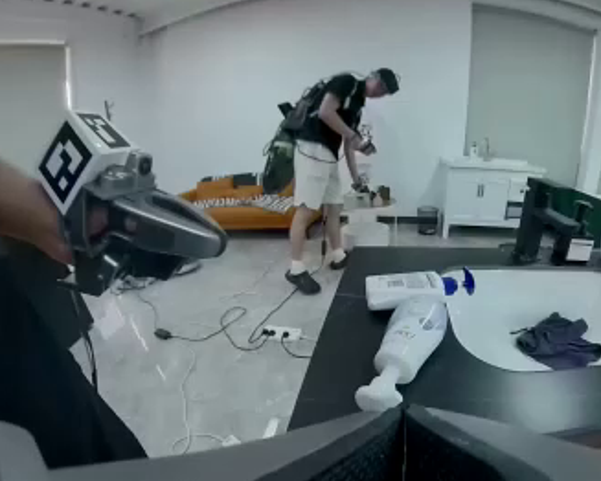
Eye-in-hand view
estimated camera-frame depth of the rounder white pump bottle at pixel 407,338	10.1 inches
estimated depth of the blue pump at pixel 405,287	14.5 inches
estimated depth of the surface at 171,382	53.8 inches
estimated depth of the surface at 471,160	95.0 inches
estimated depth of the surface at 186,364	58.4 inches
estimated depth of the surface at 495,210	90.2 inches
